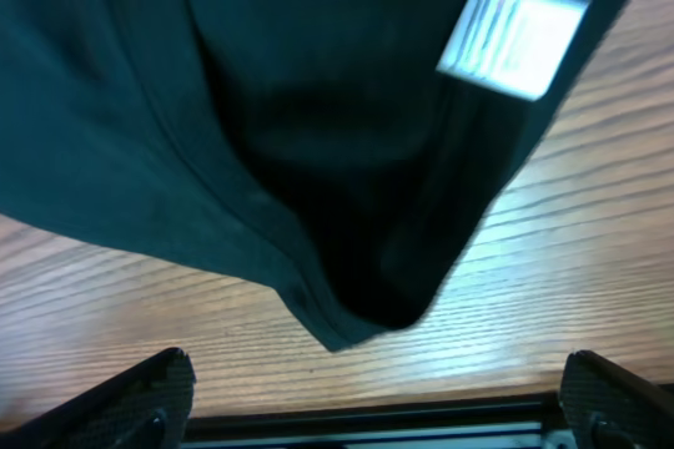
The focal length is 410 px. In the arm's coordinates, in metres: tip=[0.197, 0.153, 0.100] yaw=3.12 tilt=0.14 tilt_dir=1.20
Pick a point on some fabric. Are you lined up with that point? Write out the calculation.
Fabric: at (240, 139)
Where the gripper would land: (389, 176)
Error right in the image ≈ -0.068 m
Error up in the image ≈ 0.015 m
Image right, in the arm's axes = (cos(yaw), sin(yaw)) = (cos(3.12), sin(3.12)) = (-1.000, 0.022)
Image up, in the arm's axes = (-sin(yaw), cos(yaw)) = (-0.022, -1.000)
Move = error right × image right + error up × image up = -0.068 × (-1.000, 0.022) + 0.015 × (-0.022, -1.000) = (0.068, -0.016) m
Goal = tip + move = (0.197, 0.153) + (0.068, -0.016) = (0.265, 0.137) m
Distance to move = √(0.068² + (-0.016)²) = 0.070 m
Lined up (within 0.02 m)? 0.070 ≥ 0.02, so no
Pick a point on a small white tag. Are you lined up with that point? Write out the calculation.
Small white tag: at (512, 33)
Where the gripper would land: (389, 176)
Error right in the image ≈ 0.044 m
Error up in the image ≈ 0.060 m
Image right, in the arm's axes = (cos(yaw), sin(yaw)) = (cos(3.12), sin(3.12)) = (-1.000, 0.022)
Image up, in the arm's axes = (-sin(yaw), cos(yaw)) = (-0.022, -1.000)
Move = error right × image right + error up × image up = 0.044 × (-1.000, 0.022) + 0.060 × (-0.022, -1.000) = (-0.045, -0.059) m
Goal = tip + move = (0.197, 0.153) + (-0.045, -0.059) = (0.152, 0.094) m
Distance to move = √((-0.045)² + (-0.059)²) = 0.074 m
Lined up (within 0.02 m)? 0.074 ≥ 0.02, so no
